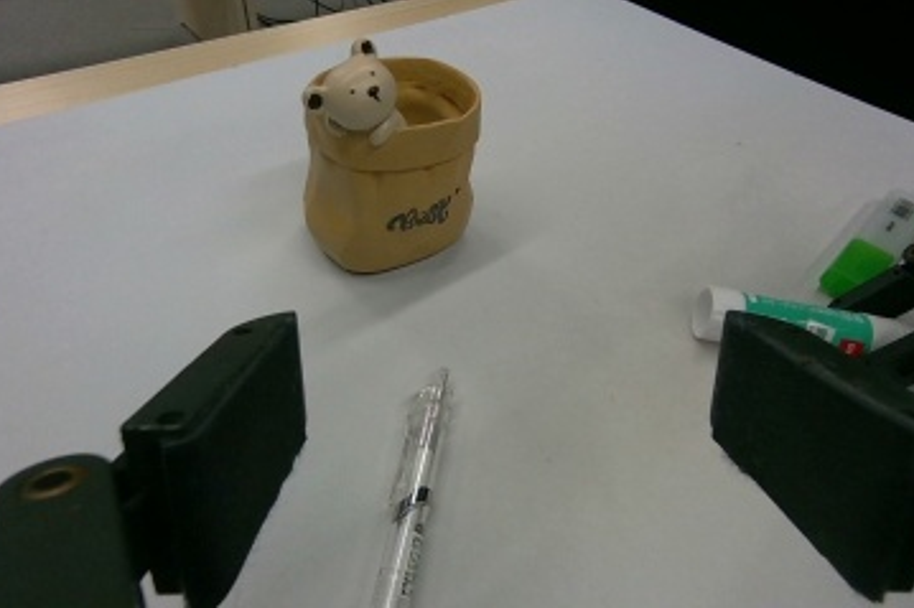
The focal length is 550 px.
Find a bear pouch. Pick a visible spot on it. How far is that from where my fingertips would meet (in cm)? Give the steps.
Where the fingertips would meet: at (512, 339), depth ≈ 11.4 cm
Bear pouch: at (388, 194), depth ≈ 23.9 cm
Ahead = object depth − fingertip depth = 23.9 − 11.4 = 12.5 cm
Right of the fingertips ≈ -4.3 cm
Down from the fingertips ≈ -5.5 cm
Distance = √(ahead² + right² + down²) = √(12.5² + (-4.3)² + (-5.5)²) = 14.3 cm
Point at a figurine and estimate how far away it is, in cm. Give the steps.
Location: (355, 92)
Edge pixels: (333, 70), (395, 131)
Size in the image = √((395 − 333)² + (131 − 70)²) = 87 px
Physical size ≈ 3.1 cm
Depth = focal length × physical size / size in the image = 550 × 3.1 / 87 = 19.6 cm
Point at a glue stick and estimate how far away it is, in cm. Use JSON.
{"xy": [856, 334], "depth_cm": 24.5}
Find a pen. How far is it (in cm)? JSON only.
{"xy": [426, 421], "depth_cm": 21.4}
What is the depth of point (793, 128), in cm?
41.6
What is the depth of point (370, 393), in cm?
22.7
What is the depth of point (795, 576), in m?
0.19
